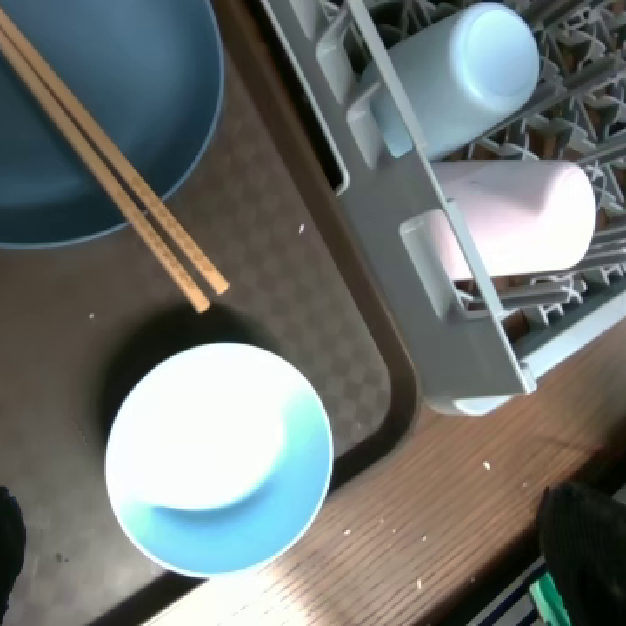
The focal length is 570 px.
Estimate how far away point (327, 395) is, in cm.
36.5
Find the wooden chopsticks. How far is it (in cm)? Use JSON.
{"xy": [101, 166], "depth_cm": 28.0}
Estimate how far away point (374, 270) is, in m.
0.377
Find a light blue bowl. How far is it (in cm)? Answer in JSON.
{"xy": [218, 456], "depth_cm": 33.8}
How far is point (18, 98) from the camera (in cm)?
31.4
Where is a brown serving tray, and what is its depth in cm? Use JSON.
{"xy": [291, 296], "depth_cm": 36.1}
